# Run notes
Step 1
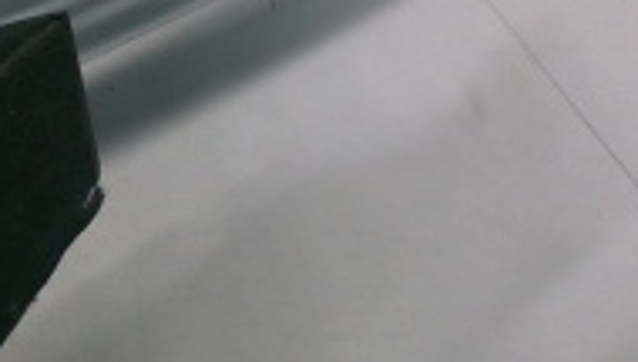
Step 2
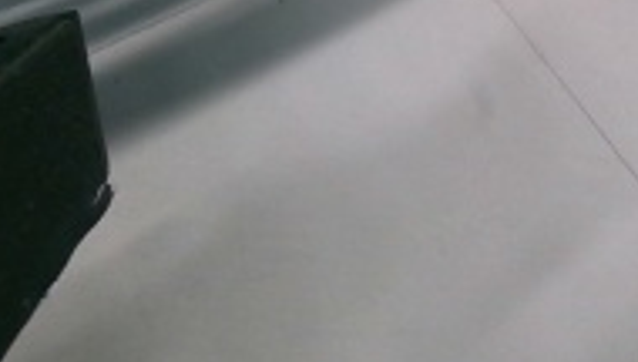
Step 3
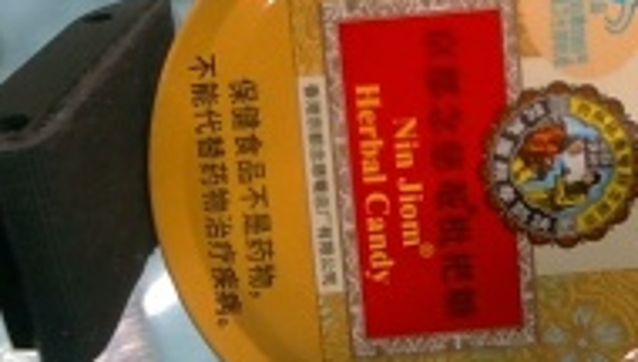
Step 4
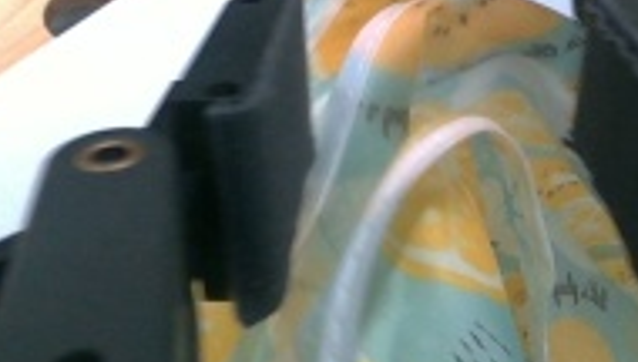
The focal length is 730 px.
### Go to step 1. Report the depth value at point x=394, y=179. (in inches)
5.6 inches.

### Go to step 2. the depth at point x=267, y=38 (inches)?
5.8 inches.

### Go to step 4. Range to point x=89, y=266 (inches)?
2.6 inches.

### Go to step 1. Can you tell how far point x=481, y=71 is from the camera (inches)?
6.0 inches.

